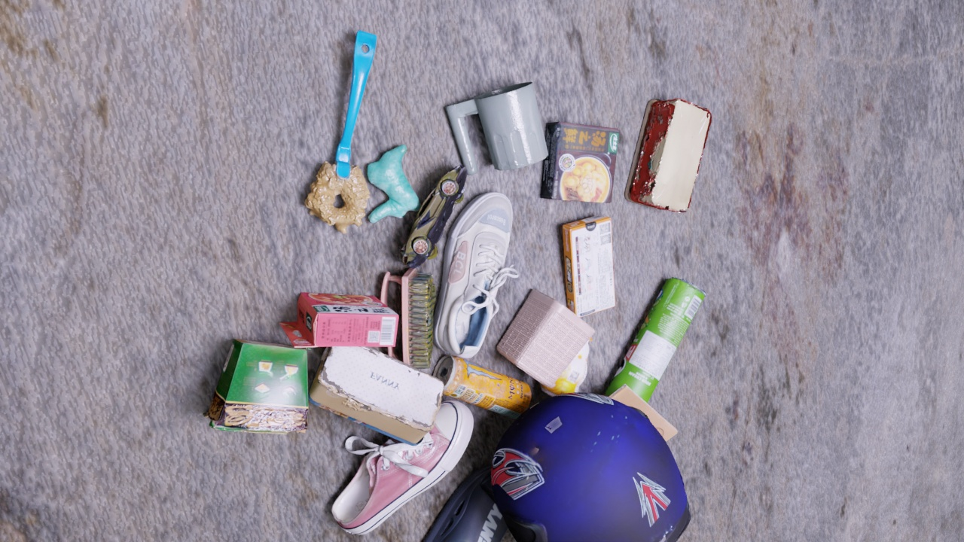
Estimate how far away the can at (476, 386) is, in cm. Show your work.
Opposite edges: (433, 370), (530, 402)
Actual size parallel to the image plane ≈ 15.2 cm
Size in pixels = √((530 − 433)² + (402 − 370)²) = 102 px
Focal length ≈ 690 px
Depth = focal length × actual size ÷ size in pixels = 690 × 15.2 ÷ 102 = 102.8 cm
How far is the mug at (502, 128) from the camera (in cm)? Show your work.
Opposite edges: (455, 142), (541, 117)
Actual size parallel to the image plane ≈ 12.5 cm
Size in pixels = √((541 − 455)² + (142 − 117)²) = 90 px
Depth = focal length × actual size ÷ size in pixels = 690 × 12.5 ÷ 90 = 95.8 cm
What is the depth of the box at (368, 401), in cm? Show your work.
Opposite edges: (319, 367), (436, 416)
Actual size parallel to the image plane ≈ 16.9 cm
Size in pixels = √((436 − 319)² + (416 − 367)²) = 127 px
Depth = focal length × actual size ÷ size in pixels = 690 × 16.9 ÷ 127 = 91.8 cm
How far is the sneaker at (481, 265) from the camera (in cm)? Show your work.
Opposite edges: (490, 192), (468, 358)
Actual size parallel to the image plane ≈ 23.6 cm
Size in pixels = √((490 − 468)² + (358 − 192)²) = 167 px
Depth = focal length × actual size ÷ size in pixels = 690 × 23.6 ÷ 167 = 97.5 cm
